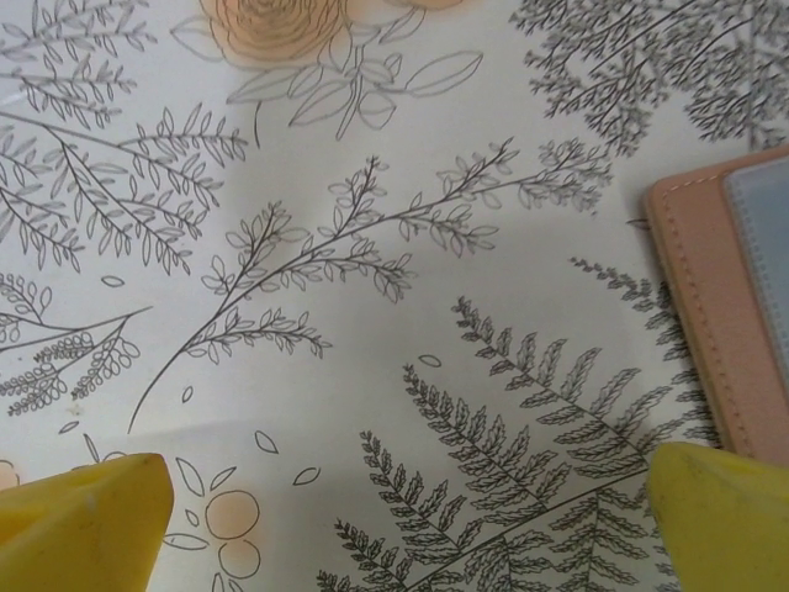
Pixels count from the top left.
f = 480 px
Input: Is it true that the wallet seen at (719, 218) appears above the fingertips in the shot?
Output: Yes
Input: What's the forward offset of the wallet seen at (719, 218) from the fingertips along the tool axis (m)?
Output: 0.039m
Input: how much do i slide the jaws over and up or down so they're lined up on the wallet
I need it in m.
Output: Right by 0.073m, up by 0.040m
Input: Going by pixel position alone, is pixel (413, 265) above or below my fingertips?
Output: Above
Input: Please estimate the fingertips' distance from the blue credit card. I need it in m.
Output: 0.103m
